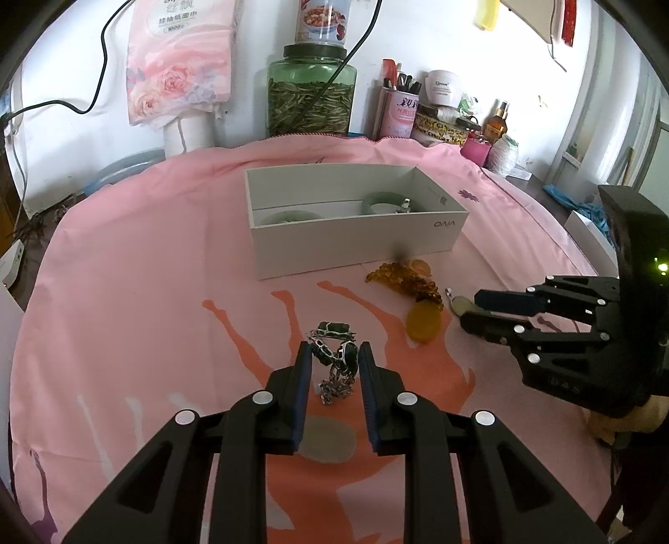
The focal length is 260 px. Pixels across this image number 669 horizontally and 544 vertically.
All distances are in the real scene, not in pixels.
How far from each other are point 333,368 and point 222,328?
8.0 centimetres

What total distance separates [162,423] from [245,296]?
0.104m

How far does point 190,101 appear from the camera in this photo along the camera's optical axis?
197 millimetres

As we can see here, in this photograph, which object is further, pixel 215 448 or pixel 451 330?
pixel 451 330

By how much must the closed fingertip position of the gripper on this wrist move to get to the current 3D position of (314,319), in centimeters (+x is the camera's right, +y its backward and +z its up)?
(-1.4, -3.8, 1.2)

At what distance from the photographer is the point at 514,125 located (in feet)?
1.531

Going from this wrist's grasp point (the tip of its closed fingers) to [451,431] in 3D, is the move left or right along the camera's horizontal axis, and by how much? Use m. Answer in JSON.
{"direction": "right", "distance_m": 0.037}

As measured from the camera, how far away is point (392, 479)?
10.5 centimetres

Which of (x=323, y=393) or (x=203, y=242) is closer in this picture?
(x=323, y=393)

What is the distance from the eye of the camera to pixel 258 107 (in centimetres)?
32.1

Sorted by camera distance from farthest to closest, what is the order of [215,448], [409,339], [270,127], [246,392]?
[270,127] > [409,339] > [246,392] > [215,448]

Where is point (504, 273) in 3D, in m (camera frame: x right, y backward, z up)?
(0.176, -0.227, 0.012)

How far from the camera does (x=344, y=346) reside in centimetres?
12.4

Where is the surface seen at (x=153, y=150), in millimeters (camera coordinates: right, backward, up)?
(-295, -296, 218)

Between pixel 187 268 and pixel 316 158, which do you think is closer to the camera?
pixel 187 268

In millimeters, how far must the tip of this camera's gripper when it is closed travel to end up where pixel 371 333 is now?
44

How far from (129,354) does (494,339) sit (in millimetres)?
248

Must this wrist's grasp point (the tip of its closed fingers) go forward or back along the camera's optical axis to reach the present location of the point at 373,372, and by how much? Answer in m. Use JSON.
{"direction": "back", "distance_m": 0.034}

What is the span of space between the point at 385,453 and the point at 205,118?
14.07 inches

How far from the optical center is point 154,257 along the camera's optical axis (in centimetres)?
18.4

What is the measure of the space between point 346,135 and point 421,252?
0.227 m

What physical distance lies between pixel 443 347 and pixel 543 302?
0.088m

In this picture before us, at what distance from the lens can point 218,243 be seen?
0.204 metres

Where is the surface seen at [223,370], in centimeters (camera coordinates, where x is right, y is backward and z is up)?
(-6.6, -13.7, -5.1)

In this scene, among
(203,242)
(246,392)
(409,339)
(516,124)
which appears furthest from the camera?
(516,124)

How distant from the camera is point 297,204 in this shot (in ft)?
0.824

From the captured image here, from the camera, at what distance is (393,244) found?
0.666 feet
